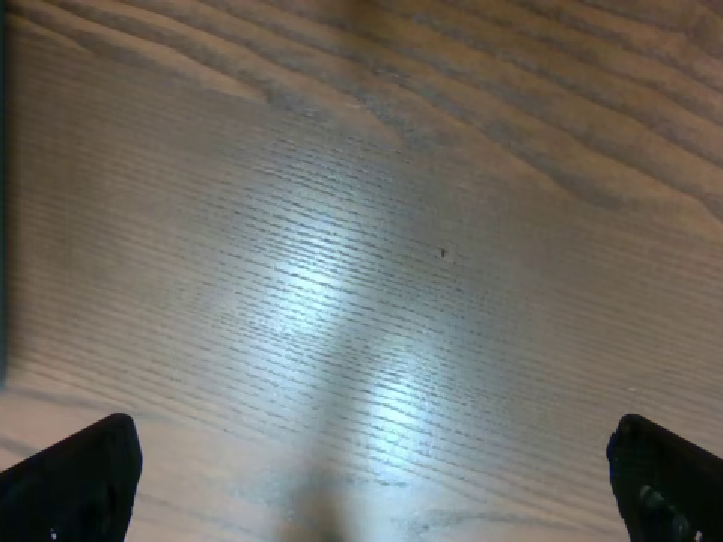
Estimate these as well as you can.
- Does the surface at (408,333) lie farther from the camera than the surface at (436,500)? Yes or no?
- No
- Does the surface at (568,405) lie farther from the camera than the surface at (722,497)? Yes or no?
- Yes
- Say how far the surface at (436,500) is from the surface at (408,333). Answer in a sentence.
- It comes to 11.2 cm.
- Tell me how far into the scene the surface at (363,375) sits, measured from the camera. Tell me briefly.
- Estimated at 25.3 cm.
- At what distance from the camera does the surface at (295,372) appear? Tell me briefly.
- 25.6 cm or so.
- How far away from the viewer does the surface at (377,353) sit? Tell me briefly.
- Looks like 24.7 cm.
